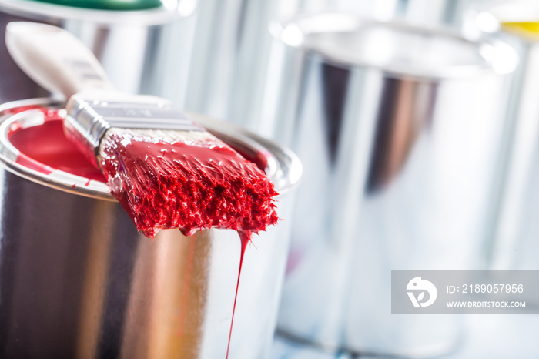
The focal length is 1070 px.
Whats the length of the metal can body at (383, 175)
15.1cm

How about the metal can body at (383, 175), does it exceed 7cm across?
yep

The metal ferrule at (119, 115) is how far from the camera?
37.4cm

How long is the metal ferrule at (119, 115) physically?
4.9cm

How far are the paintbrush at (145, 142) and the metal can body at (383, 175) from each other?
16.1cm

